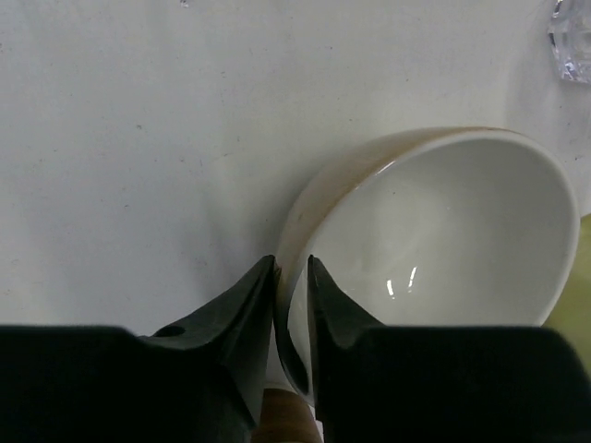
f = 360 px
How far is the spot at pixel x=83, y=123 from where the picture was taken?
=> ~12.6 centimeters
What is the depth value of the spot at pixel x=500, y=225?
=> ~15.6 centimeters
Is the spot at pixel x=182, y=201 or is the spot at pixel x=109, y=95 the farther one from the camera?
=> the spot at pixel x=182, y=201
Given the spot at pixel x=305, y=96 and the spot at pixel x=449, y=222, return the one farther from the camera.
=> the spot at pixel x=449, y=222
